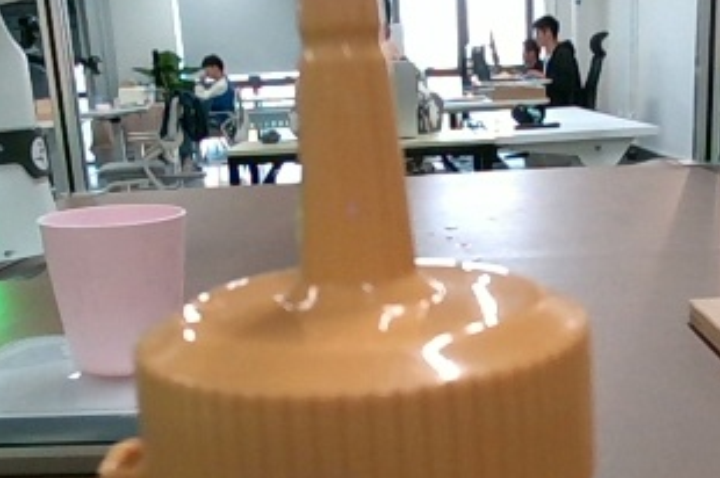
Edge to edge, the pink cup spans 6 cm.
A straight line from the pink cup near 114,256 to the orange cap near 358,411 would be 40 cm long.
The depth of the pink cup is 45 cm.
